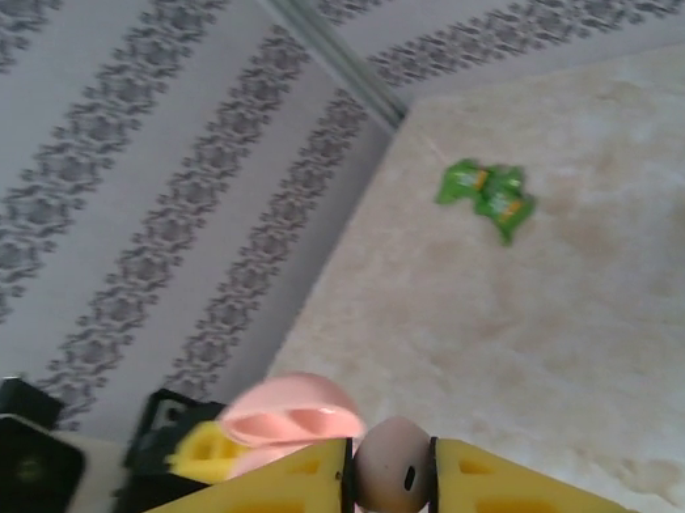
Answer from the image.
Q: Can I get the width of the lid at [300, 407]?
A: 0.022 meters.
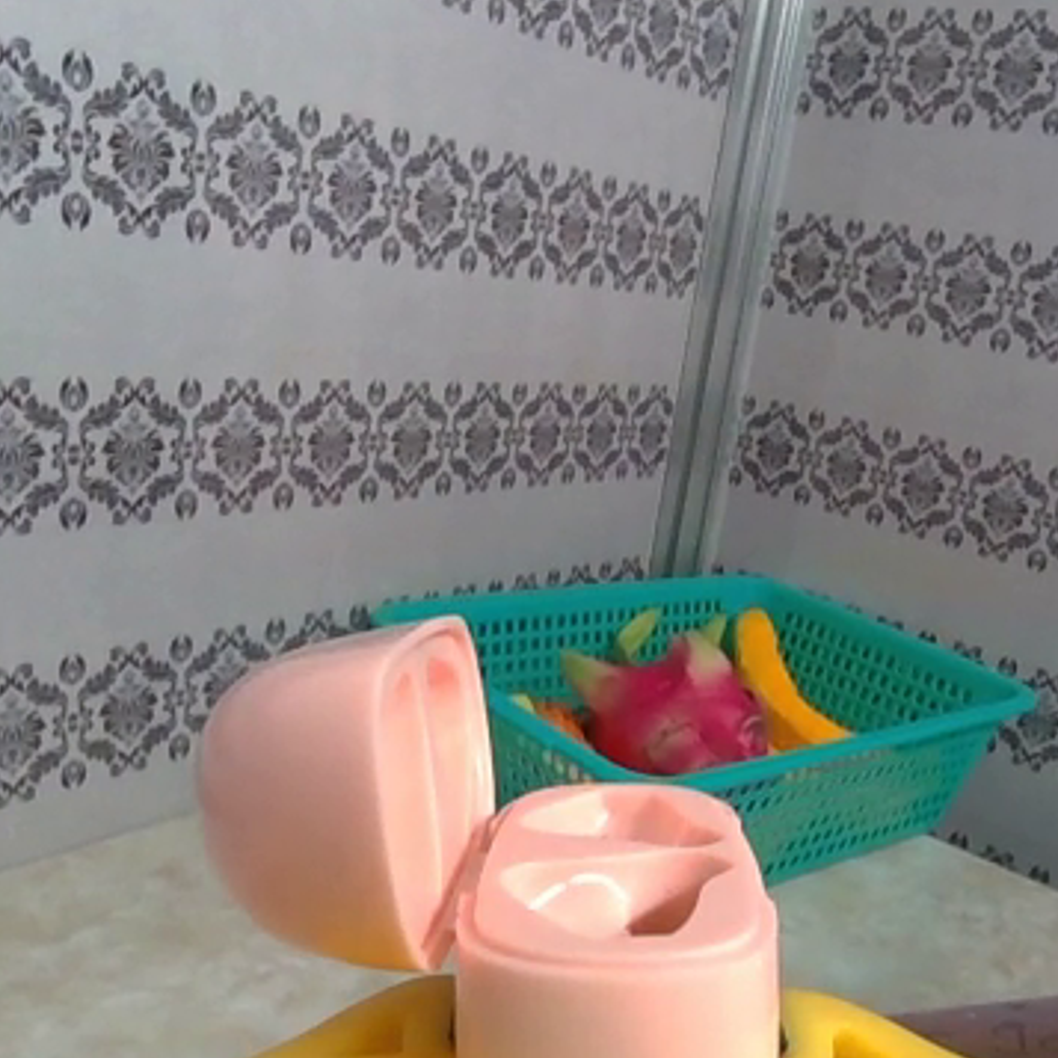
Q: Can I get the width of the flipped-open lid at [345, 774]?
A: 0.022 meters.
